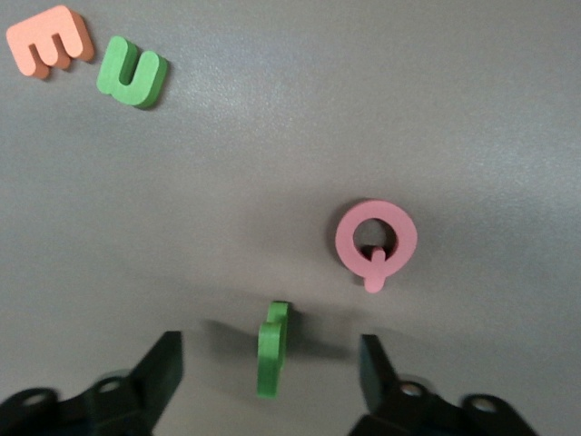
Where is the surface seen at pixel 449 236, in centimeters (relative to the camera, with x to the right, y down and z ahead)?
(6.7, 0.6, 14.9)

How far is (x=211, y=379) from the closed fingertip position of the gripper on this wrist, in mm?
35

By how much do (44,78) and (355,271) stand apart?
16.1 centimetres

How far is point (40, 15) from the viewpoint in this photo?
14.3 centimetres

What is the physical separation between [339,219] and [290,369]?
7.6cm

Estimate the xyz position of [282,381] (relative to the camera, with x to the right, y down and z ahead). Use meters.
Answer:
(-0.005, 0.077, 0.169)

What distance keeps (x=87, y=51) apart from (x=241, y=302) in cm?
12.7

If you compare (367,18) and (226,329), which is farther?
(226,329)

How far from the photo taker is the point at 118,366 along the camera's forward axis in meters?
0.177

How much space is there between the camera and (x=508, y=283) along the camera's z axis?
0.493 feet

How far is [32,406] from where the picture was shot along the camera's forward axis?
0.318ft

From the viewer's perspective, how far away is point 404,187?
0.148 metres

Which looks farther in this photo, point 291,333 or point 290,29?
point 291,333

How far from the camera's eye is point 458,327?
0.511 ft

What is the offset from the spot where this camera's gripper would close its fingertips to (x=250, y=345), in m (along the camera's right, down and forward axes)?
(-0.010, -0.003, 0.003)

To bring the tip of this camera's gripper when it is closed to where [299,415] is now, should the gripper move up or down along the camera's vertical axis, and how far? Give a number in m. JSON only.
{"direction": "down", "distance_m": 0.033}

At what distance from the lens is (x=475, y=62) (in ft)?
0.448

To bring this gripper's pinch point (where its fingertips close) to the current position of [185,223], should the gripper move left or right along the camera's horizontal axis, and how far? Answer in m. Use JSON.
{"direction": "left", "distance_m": 0.039}

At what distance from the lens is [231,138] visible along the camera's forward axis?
5.96 inches

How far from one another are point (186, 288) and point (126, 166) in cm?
6.2

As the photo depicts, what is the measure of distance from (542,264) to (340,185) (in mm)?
92

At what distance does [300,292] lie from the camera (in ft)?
0.526

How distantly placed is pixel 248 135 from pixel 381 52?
0.064 m

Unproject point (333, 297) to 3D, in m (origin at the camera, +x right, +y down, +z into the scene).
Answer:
(0.018, 0.034, 0.159)
